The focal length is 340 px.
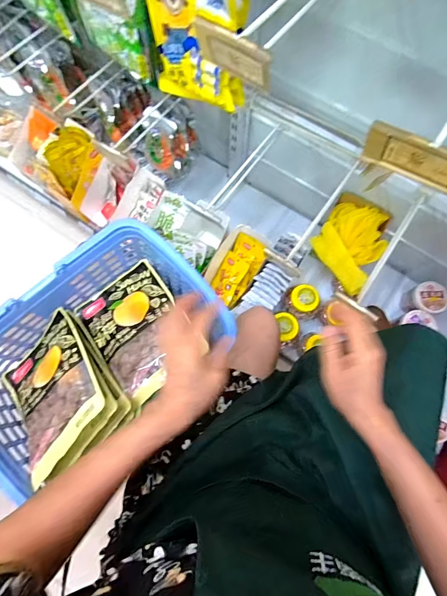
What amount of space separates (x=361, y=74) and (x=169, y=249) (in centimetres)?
48.2

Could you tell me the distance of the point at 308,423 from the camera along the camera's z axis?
1.905 ft

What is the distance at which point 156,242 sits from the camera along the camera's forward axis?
56.5 centimetres

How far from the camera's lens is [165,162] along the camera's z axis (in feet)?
2.82

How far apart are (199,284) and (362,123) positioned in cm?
49.1

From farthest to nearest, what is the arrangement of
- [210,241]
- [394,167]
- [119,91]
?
[210,241] > [119,91] > [394,167]

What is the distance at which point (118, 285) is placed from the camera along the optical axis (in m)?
0.67

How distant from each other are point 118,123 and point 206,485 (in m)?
0.83

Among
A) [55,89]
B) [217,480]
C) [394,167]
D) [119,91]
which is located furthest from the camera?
[55,89]

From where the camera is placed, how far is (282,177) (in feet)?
3.48

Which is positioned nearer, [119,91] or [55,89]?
[119,91]

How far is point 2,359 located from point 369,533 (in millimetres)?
613

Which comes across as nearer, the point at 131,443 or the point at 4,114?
the point at 131,443

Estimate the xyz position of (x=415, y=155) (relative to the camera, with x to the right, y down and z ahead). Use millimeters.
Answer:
(156, -116, 281)

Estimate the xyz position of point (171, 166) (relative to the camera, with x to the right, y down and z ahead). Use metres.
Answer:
(-0.129, -0.329, 0.861)

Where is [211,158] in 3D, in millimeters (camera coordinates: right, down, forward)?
(-40, -461, 1137)

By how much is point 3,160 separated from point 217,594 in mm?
1388

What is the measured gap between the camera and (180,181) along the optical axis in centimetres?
110.7

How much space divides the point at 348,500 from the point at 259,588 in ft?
0.99

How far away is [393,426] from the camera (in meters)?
0.39

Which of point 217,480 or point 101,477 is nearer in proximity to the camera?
point 101,477

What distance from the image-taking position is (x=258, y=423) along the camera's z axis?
0.57m

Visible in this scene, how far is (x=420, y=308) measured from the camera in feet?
3.16
